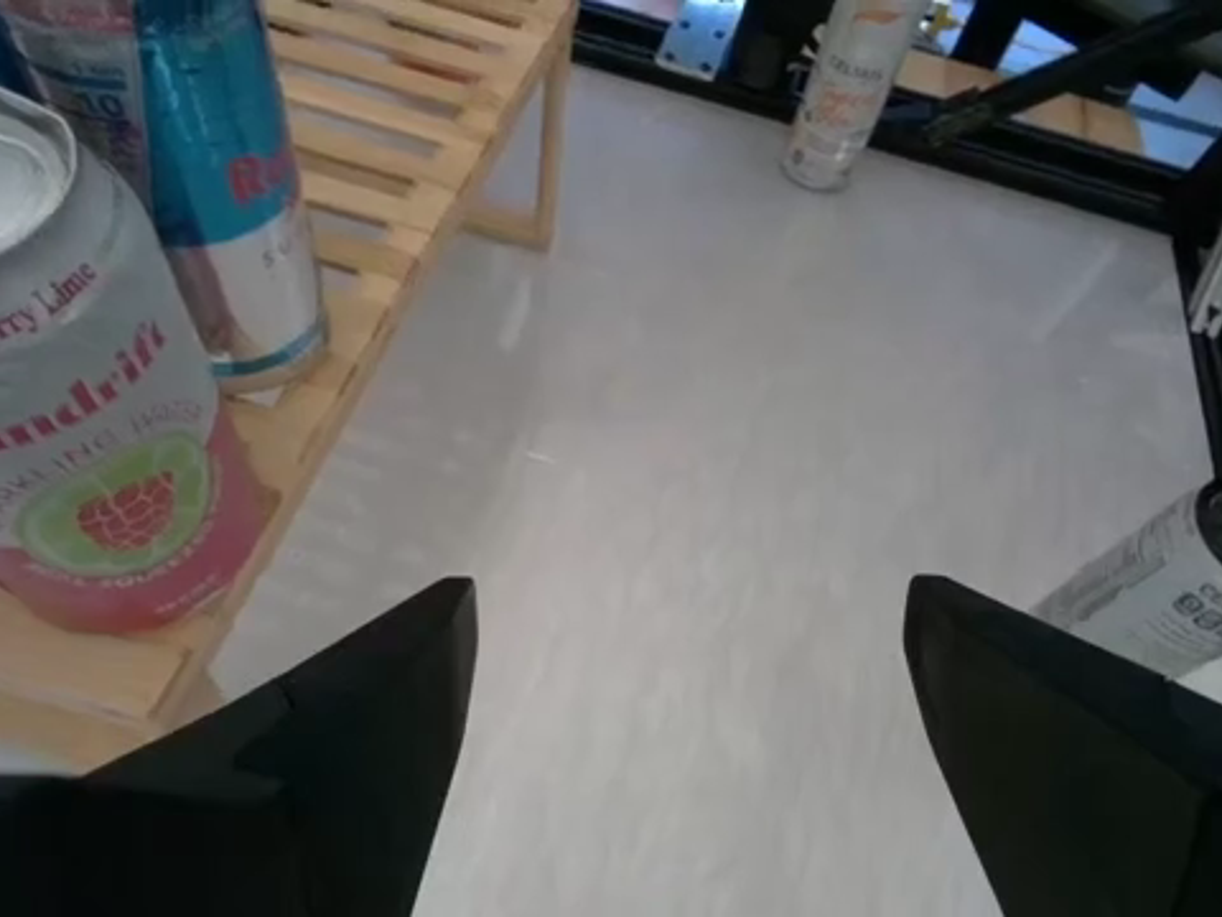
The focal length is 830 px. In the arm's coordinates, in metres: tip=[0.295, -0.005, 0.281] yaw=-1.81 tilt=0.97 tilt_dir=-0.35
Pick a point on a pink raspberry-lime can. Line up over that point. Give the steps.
Pink raspberry-lime can: at (3, 383)
Where the gripper would land: (528, 910)
Offset right in the image ≈ -0.106 m
Offset up in the image ≈ 0.040 m
Image right, in the arm's axes = (cos(yaw), sin(yaw)) = (cos(-1.81), sin(-1.81)) = (-0.237, -0.972)
Image up, in the arm's axes = (-sin(yaw), cos(yaw)) = (0.972, -0.237)
Move = offset right · image right + offset up · image up = -0.106 · (-0.237, -0.972) + 0.040 · (0.972, -0.237) = (0.064, 0.094) m
New position = tip + move = (0.295, -0.005) + (0.064, 0.094) = (0.359, 0.089) m
Distance to move = √(0.064² + 0.094²) = 0.114 m
Lined up before the move (within 0.02 m)? 0.114 ≥ 0.02, so no
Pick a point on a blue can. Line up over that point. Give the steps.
Blue can: at (222, 177)
Where the gripper would land: (528, 910)
Offset right in the image ≈ -0.098 m
Offset up in the image ≈ 0.122 m
Image right, in the arm's axes = (cos(yaw), sin(yaw)) = (cos(-1.81), sin(-1.81)) = (-0.237, -0.972)
Image up, in the arm's axes = (-sin(yaw), cos(yaw)) = (0.972, -0.237)
Move = offset right · image right + offset up · image up = -0.098 · (-0.237, -0.972) + 0.122 · (0.972, -0.237) = (0.142, 0.066) m
New position = tip + move = (0.295, -0.005) + (0.142, 0.066) = (0.437, 0.061) m
Distance to move = √(0.142² + 0.066²) = 0.157 m
Lined up before the move (within 0.02 m)? 0.157 ≥ 0.02, so no
